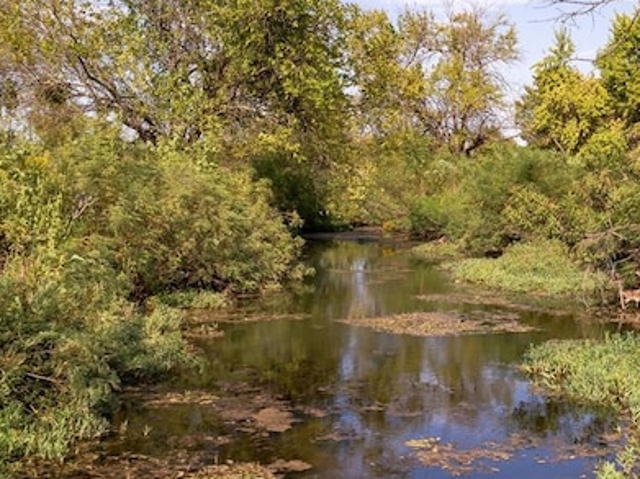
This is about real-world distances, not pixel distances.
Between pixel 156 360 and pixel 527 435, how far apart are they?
533cm

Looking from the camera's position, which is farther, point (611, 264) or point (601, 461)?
point (611, 264)

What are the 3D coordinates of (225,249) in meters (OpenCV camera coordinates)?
(-2.23, 0.22, 19.19)

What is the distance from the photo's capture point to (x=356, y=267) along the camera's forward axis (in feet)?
89.9

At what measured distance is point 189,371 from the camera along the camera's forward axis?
12.2 m

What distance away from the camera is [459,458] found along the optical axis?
8.31 meters

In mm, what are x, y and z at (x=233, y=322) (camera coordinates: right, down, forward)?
(-1736, 1677, 16409)

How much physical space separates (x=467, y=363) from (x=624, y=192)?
8.19m

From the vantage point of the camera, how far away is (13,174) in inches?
469

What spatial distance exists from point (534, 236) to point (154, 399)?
16766 millimetres

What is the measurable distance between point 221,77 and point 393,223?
21.2 meters

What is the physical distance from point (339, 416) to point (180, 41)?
15.6 metres

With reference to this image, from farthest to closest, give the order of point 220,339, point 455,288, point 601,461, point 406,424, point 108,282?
1. point 455,288
2. point 220,339
3. point 108,282
4. point 406,424
5. point 601,461

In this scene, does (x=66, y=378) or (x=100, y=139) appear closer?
(x=66, y=378)

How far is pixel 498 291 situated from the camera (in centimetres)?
2035

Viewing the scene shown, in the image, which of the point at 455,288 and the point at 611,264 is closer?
the point at 611,264

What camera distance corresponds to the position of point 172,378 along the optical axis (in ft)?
38.5

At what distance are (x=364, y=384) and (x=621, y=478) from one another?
5217 mm

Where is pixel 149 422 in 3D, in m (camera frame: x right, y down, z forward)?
(-1.97, 2.13, 9.62)

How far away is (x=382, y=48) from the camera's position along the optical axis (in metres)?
24.7

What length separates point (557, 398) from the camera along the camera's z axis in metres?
10.4

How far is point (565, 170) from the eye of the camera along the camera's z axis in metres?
24.0

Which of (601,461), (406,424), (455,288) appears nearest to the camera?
(601,461)
